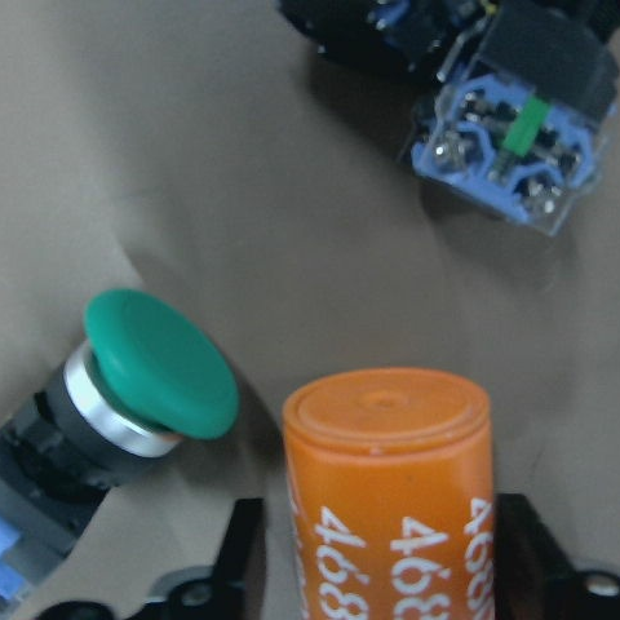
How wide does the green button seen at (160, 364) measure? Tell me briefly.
The breadth of the green button seen at (160, 364) is about 3.8 cm.
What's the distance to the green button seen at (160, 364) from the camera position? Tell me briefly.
The green button seen at (160, 364) has a depth from the camera of 11.9 cm.
